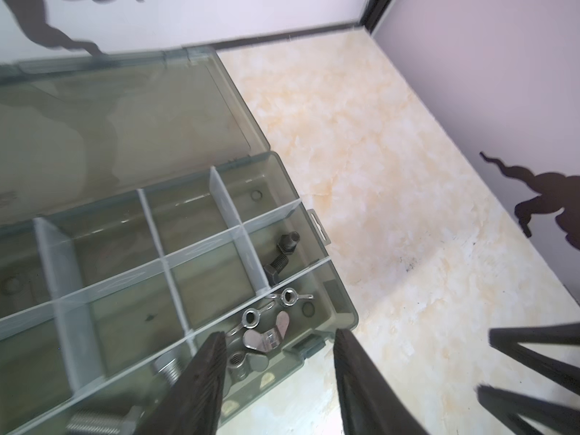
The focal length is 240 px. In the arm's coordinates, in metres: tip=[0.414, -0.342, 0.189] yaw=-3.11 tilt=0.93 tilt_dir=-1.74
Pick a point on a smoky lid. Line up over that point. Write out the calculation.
Smoky lid: at (77, 124)
Going straight down, the gripper lands at: (230, 338)
Gap right in the picture ~ -0.189 m
Gap up in the picture ~ 0.206 m
Picture right, in the arm's axes = (cos(yaw), sin(yaw)) = (cos(-3.11), sin(-3.11)) = (-1.000, -0.032)
Picture up, in the arm's axes = (-sin(yaw), cos(yaw)) = (0.032, -1.000)
Move = gap right * picture right + gap up * picture up = -0.189 * (-1.000, -0.032) + 0.206 * (0.032, -1.000) = (0.196, -0.200) m
Target = tip + move = (0.414, -0.342) + (0.196, -0.200) = (0.610, -0.542) m
Distance to move = sqrt(0.196**2 + (-0.200)**2) = 0.280 m
Lined up already (within 0.02 m)? 0.280 >= 0.02, so no
